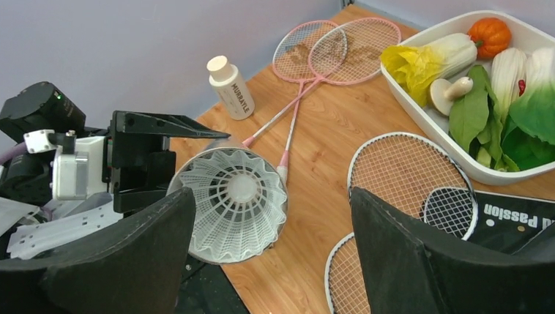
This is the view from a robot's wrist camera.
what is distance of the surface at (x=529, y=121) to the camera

Approximately 0.467 m.

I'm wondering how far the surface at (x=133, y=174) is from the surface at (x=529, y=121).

Approximately 0.555 m.

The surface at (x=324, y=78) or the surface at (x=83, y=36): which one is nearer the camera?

The surface at (x=83, y=36).

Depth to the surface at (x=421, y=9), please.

Approximately 0.777 m.

